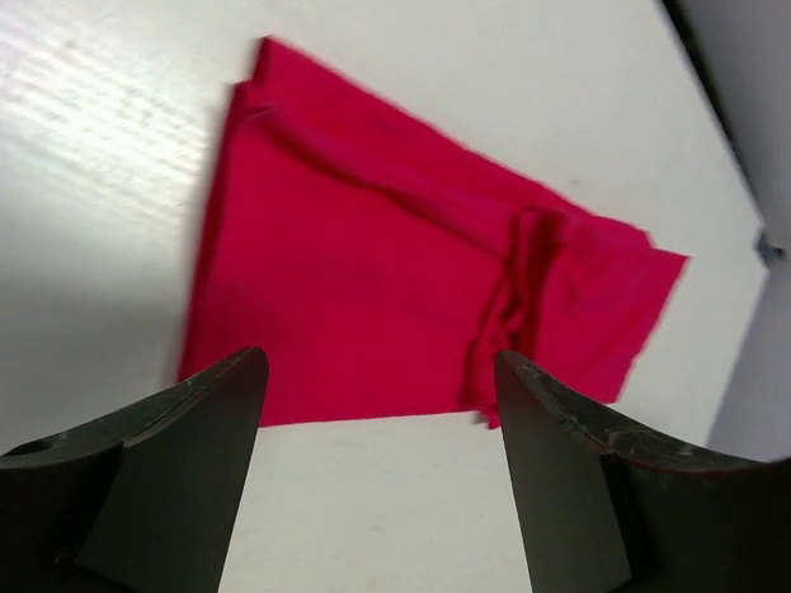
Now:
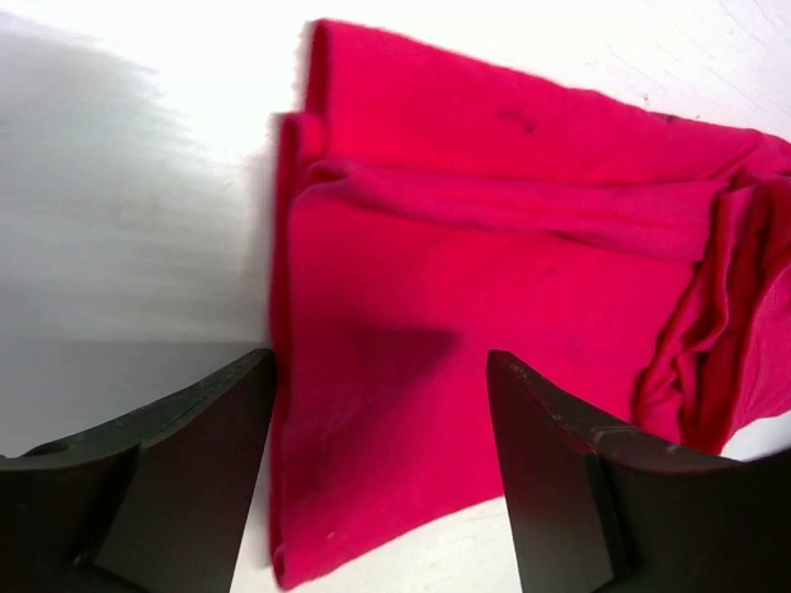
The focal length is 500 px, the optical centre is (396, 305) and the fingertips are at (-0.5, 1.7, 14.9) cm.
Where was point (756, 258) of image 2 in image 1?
[543, 263]
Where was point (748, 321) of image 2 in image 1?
[540, 307]
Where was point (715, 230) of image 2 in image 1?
[516, 239]
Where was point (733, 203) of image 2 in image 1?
[526, 221]
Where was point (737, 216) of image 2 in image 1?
[529, 231]
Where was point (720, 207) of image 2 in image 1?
[518, 222]
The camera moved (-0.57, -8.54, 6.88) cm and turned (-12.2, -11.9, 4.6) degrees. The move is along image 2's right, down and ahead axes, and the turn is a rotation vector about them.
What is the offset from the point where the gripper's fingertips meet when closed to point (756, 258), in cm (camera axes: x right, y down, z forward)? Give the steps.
Match in image 1: (543, 263)
Lens distortion: small
Corrected for the turn = (543, 263) rotated by (12.2, 11.9, -4.6) degrees = (666, 124)
Parallax in y = 124 − 258 = -134 px
Pixels from centre = 124 − 305 = -181 px
Depth = (focal length × move down − pixels from centre × move ahead) ÷ parallax = (500 × (-8.54) − (-181) × 6.88) ÷ (-134) = (-4270 − (-1245.28)) ÷ (-134) = -3024.72 ÷ (-134) = 22.6 cm
Right of the camera ≈ 16.5 cm
Down from the camera ≈ -2.2 cm
Offset = (right, down, depth) − fingertips = (16.5, -2.2, 22.6) − (-0.5, 1.7, 14.9) = (17.0, -3.9, 7.7) cm
Would the fingertips close on that exact spot? no
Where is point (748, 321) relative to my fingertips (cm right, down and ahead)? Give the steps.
Match in image 1: (540, 307)
Lens distortion: small
Corrected for the turn = (540, 307) rotated by (12.2, 11.9, -4.6) degrees = (662, 176)
Parallax in y = 176 − 321 = -145 px
Pixels from centre = 176 − 305 = -129 px
Depth = (focal length × move down − pixels from centre × move ahead) ÷ parallax = (500 × (-8.54) − (-129) × 6.88) ÷ (-145) = (-4270 − (-887.52)) ÷ (-145) = -3382.48 ÷ (-145) = 23.3 cm
Right of the camera ≈ 16.6 cm
Down from the camera ≈ 0.8 cm
Offset = (right, down, depth) − fingertips = (16.6, 0.8, 23.3) − (-0.5, 1.7, 14.9) = (17.1, -0.9, 8.4) cm
Would the fingertips close on that exact spot? no
